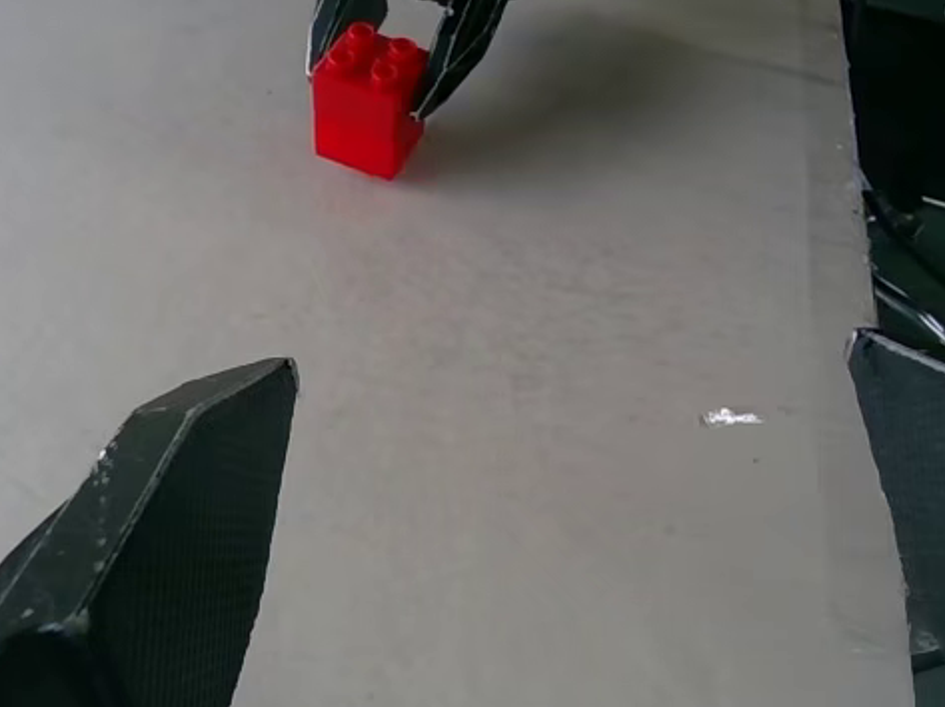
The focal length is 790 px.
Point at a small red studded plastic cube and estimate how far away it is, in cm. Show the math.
Location: (366, 78)
Opposite edges: (344, 165), (391, 39)
Apparent size = √((391 − 344)² + (165 − 39)²) = 134 px
Real size ≈ 4.6 cm
Distance from the camera = focal length × real size ÷ apparent size = 790 × 4.6 ÷ 134 = 27.1 cm
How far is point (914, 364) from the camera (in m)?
0.09
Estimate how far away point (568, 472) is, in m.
0.22
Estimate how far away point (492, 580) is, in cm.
19.8
